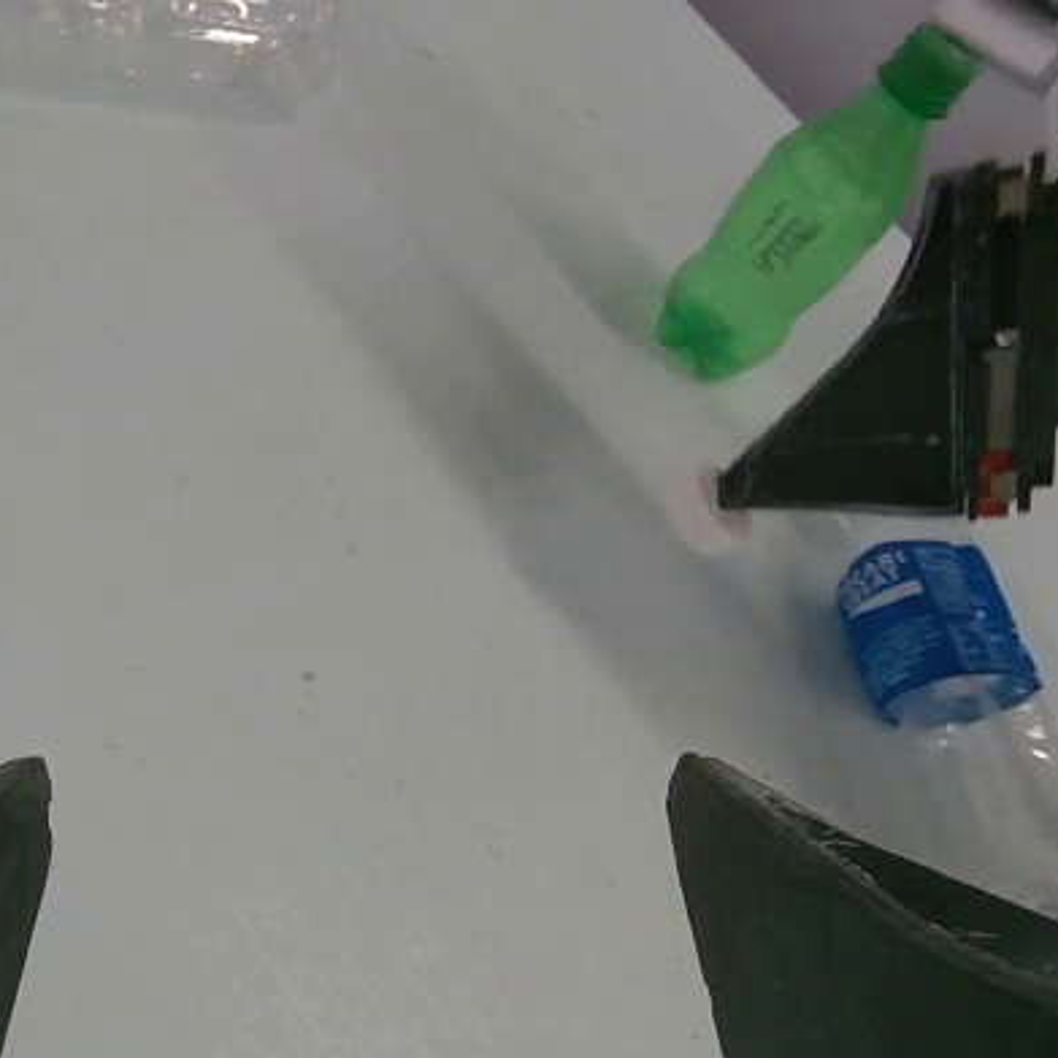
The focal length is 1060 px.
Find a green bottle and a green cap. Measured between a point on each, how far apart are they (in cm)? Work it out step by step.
Green bottle: pixel (829, 190), depth ~ 42.2 cm
Green cap: pixel (932, 69), depth ~ 38.9 cm
Difference in the image plane ~ 3.9 cm
Depth difference = 42.2 - 38.9 = 3.3 cm
Straight-line distance = sqrt(difference in the image plane**2 + depth difference**2) = sqrt(3.9**2 + 3.3**2) = 5.1 cm
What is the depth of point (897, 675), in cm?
41.4
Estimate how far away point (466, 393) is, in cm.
44.8
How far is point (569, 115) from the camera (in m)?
0.581
